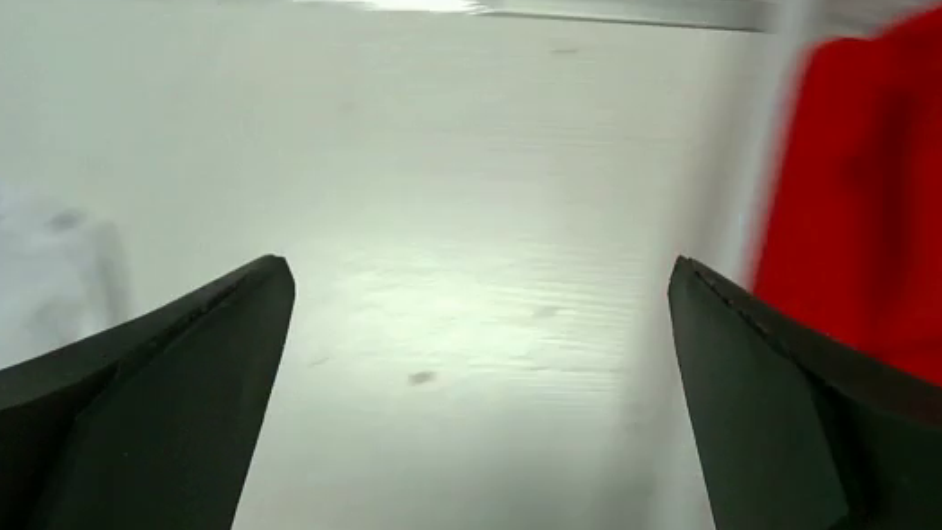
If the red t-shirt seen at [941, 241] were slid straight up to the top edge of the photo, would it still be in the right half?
Yes

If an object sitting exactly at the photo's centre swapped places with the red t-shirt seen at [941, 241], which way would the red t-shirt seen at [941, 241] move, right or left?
Left

